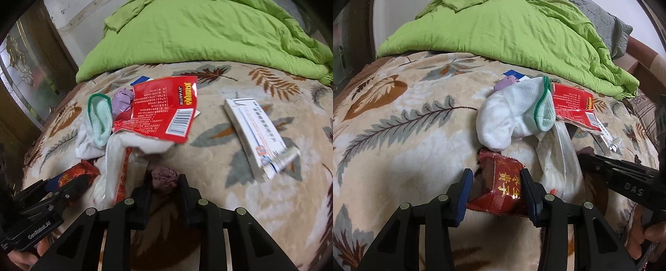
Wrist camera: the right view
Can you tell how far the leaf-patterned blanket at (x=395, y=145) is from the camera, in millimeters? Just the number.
129
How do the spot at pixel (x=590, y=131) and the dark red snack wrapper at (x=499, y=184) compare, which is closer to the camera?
dark red snack wrapper at (x=499, y=184)
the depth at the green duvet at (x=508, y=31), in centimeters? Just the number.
35
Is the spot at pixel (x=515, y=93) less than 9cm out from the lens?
No.
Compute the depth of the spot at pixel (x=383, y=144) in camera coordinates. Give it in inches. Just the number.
5
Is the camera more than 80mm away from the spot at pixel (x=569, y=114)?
Yes.
